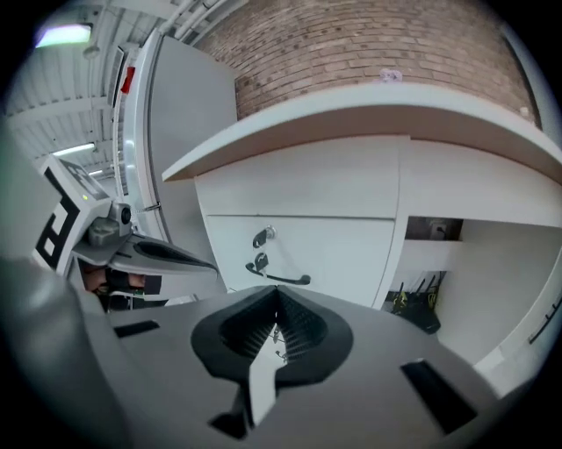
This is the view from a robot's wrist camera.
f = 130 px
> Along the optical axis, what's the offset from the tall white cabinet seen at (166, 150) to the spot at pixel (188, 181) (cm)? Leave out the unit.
10.2
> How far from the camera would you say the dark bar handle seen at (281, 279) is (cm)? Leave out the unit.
19.6
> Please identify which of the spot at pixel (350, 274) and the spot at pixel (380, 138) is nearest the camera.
spot at pixel (380, 138)
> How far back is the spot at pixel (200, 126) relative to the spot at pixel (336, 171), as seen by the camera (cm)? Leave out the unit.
34.3
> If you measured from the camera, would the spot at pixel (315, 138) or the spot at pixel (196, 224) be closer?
spot at pixel (315, 138)
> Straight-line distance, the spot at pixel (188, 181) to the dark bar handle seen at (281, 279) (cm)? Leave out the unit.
52.4
